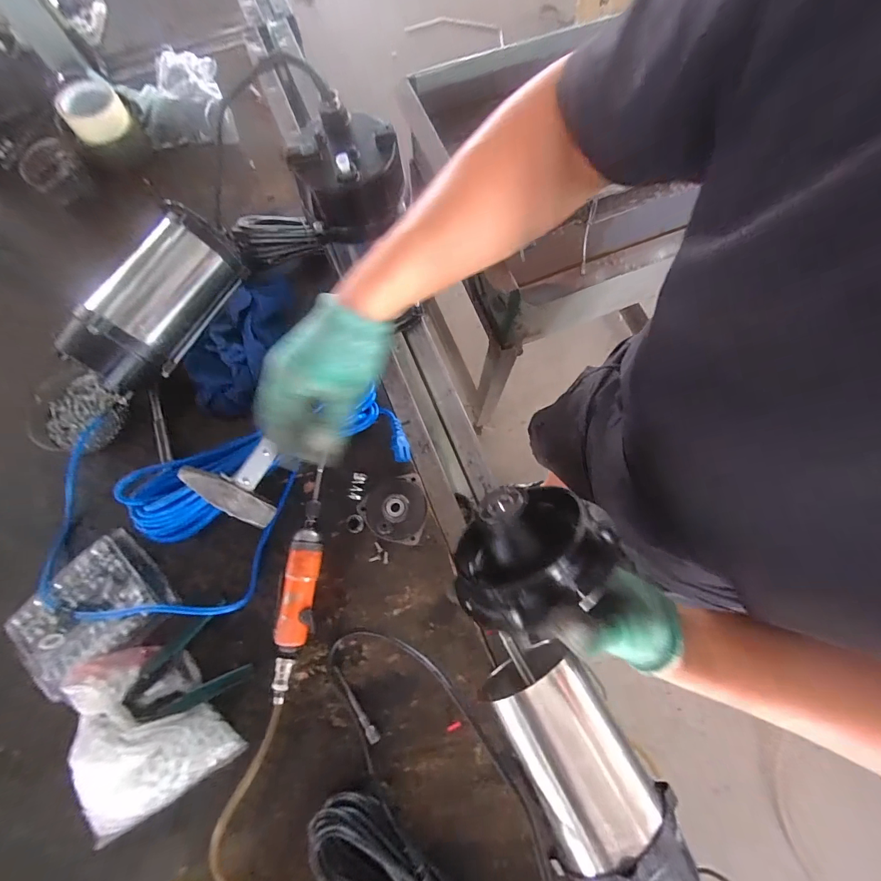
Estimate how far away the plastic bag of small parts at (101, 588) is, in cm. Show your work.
Edges: (23, 667), (154, 561)
Actual size ≈ 22.1 cm
Size in pixels = √((154 − 23)² + (667 − 561)²) = 169 px
Focal length ≈ 400 px
Distance = focal length × actual size ÷ size in pixels = 400 × 22.1 ÷ 169 = 52.3 cm
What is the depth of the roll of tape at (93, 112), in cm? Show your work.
Edges: (71, 82), (117, 141)
Actual size ≈ 12.6 cm
Size in pixels = √((117 − 71)² + (141 − 82)²) = 75 px
Distance = focal length × actual size ÷ size in pixels = 400 × 12.6 ÷ 75 = 67.2 cm
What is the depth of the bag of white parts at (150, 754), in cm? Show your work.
Edges: (96, 845), (247, 743)
Actual size ≈ 21.9 cm
Size in pixels = √((247 − 96)² + (845 − 743)²) = 182 px
Distance = focal length × actual size ÷ size in pixels = 400 × 21.9 ÷ 182 = 48.1 cm
